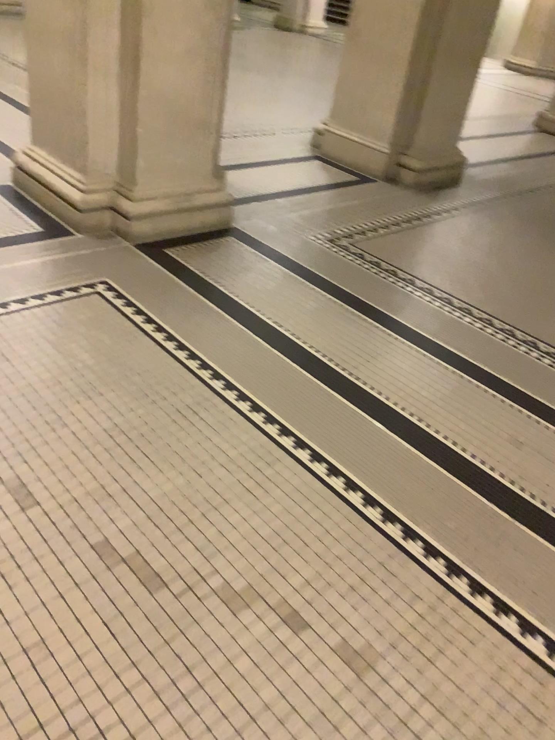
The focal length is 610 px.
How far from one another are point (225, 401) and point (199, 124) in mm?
1803

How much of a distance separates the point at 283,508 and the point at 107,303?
1360mm

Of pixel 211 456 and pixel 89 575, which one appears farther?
pixel 211 456

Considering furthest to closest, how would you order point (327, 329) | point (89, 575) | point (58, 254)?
1. point (58, 254)
2. point (327, 329)
3. point (89, 575)

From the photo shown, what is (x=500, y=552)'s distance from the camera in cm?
187

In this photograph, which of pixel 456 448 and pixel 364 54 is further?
pixel 364 54

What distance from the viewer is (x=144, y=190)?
10.8ft

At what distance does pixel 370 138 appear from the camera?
4969mm

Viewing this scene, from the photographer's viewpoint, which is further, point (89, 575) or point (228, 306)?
point (228, 306)

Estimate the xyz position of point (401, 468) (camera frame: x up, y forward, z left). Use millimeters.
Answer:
(-367, 2123, -433)

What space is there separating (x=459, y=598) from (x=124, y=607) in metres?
0.91

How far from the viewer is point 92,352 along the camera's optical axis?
2.42 metres

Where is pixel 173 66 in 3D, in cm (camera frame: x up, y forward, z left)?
(147, 306, 51)

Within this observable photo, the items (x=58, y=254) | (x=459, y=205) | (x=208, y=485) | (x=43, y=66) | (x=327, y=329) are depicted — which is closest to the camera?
(x=208, y=485)

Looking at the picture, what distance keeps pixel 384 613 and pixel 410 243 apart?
281 cm

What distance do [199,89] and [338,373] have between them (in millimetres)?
1756

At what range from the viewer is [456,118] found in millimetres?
4910

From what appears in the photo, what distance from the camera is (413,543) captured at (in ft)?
6.07

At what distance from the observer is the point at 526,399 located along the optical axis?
2.59 metres

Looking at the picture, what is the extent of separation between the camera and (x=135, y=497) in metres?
1.84

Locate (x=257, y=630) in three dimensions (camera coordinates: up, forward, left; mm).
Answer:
(-671, 1537, 48)

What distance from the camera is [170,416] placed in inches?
85.5

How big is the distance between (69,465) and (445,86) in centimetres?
421
